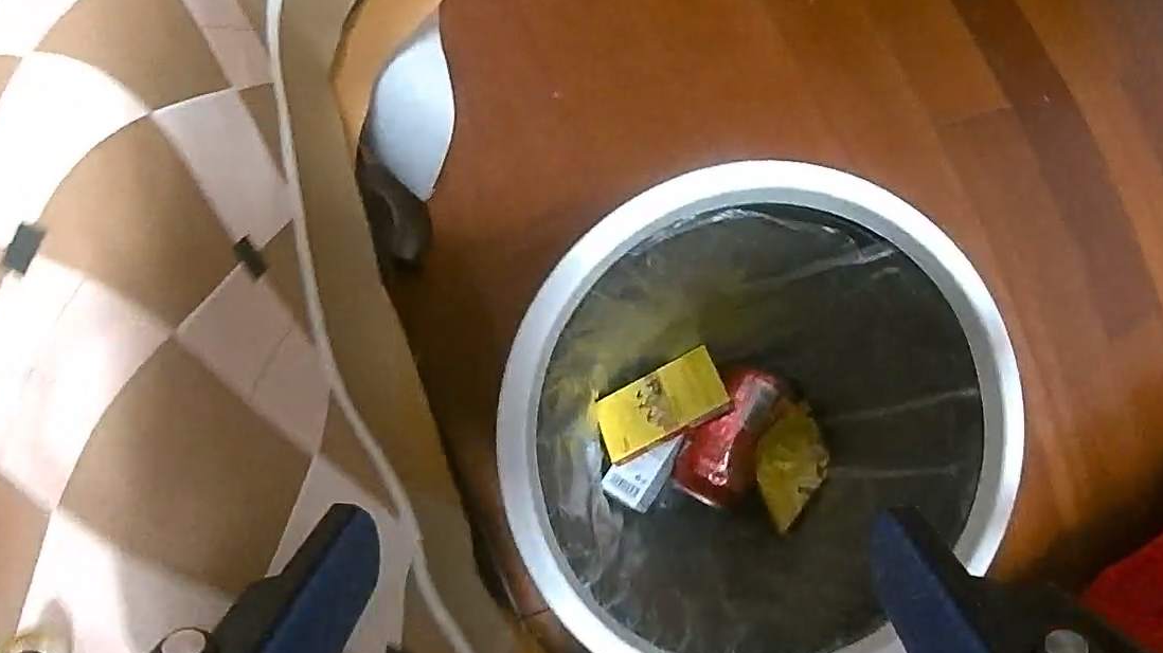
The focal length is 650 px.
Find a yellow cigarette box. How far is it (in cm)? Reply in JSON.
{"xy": [682, 394], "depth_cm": 48.0}
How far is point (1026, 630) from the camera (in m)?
0.07
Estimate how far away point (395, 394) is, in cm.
22.6
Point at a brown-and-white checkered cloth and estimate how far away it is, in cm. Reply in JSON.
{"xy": [106, 112], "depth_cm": 11.3}
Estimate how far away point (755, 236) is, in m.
0.32
